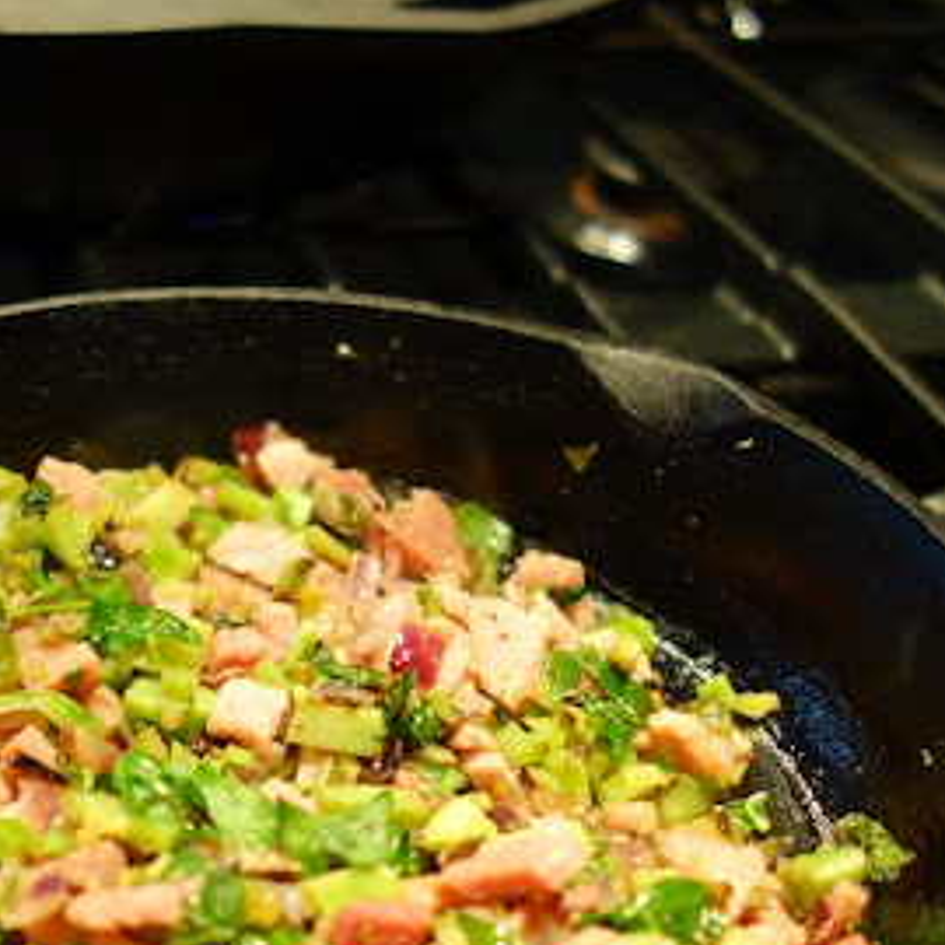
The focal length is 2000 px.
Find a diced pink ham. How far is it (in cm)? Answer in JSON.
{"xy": [516, 866], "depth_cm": 30.9}
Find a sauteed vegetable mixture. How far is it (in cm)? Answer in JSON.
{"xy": [264, 887], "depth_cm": 30.7}
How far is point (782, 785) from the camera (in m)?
0.360
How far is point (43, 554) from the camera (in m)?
0.383
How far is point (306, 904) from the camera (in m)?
0.309
